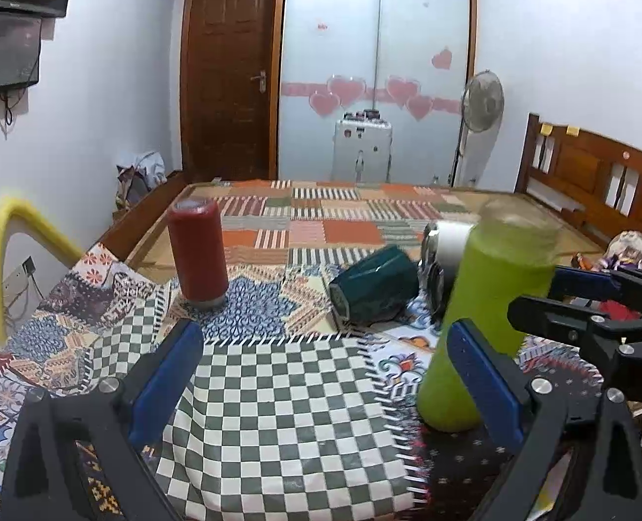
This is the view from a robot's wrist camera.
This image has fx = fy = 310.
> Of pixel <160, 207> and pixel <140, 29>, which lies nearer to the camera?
pixel <160, 207>
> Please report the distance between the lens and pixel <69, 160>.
104.7 cm
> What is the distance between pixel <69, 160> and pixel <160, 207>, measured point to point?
69.3 cm
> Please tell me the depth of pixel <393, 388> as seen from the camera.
25.4 cm
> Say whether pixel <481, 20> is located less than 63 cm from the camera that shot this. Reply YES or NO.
NO
